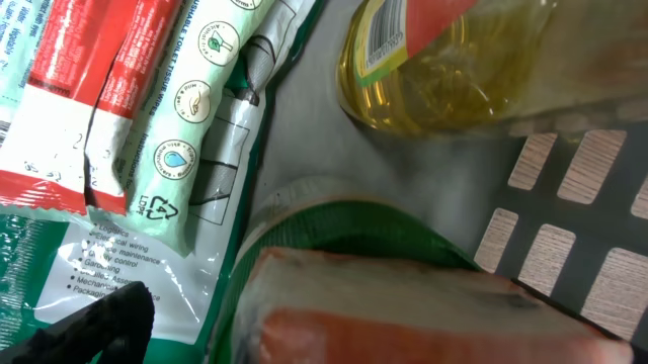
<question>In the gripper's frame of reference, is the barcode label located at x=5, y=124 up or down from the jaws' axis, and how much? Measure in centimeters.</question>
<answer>The gripper should go 4.8 cm up.</answer>
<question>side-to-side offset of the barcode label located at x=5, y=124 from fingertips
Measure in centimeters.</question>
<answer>8.3 cm left or so.</answer>
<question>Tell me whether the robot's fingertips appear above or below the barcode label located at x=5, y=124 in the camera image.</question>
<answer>In the camera image, the robot's fingertips are below the barcode label located at x=5, y=124.</answer>
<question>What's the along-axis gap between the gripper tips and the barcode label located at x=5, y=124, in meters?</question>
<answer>About 0.012 m, forward only.</answer>
